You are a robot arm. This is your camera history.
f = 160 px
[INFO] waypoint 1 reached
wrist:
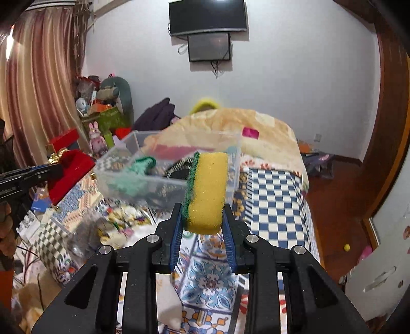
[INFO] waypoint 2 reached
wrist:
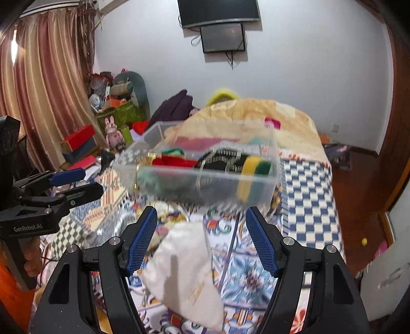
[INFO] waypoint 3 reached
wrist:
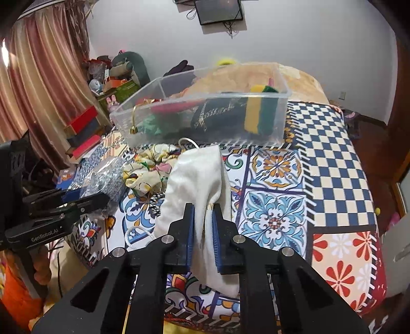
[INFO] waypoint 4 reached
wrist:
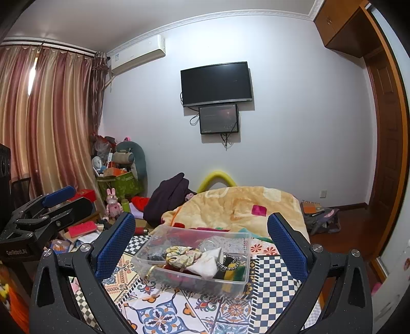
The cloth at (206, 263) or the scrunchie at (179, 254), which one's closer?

the cloth

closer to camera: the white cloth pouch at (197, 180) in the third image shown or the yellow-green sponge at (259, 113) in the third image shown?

the white cloth pouch

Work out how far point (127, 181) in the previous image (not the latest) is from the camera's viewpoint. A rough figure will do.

17 cm

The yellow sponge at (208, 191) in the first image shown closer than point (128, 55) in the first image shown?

yes

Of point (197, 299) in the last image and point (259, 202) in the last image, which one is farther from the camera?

point (259, 202) in the last image

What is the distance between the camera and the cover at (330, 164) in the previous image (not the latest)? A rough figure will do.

14 cm

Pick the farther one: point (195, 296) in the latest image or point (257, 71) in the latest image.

point (257, 71) in the latest image

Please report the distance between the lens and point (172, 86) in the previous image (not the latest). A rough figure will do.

32 cm

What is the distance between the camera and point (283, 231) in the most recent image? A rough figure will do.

9 cm

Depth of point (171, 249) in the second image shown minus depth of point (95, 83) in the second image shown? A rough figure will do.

-131 cm

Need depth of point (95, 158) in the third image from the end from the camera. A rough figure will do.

84 cm

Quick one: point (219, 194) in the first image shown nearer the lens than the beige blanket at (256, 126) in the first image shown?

yes

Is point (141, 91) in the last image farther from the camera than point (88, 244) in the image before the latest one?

yes

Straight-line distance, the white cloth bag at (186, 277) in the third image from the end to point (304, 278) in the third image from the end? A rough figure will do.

14 cm

